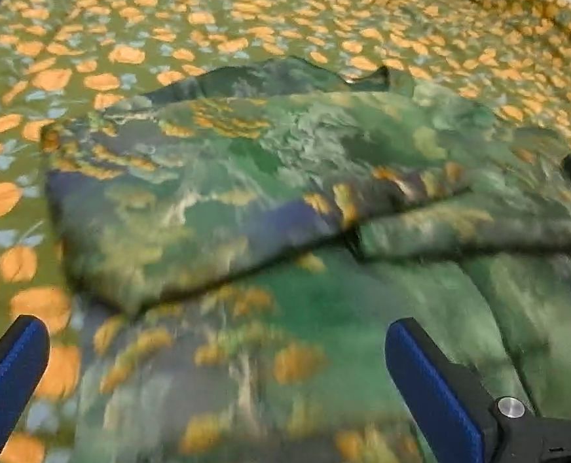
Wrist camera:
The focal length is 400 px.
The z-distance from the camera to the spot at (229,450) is 0.165 metres.
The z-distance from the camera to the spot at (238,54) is 0.504 metres.
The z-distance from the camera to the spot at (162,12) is 0.587 metres.
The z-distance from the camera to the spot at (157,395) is 0.179 metres.
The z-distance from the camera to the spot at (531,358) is 0.235 metres.
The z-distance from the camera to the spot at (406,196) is 0.307 metres.
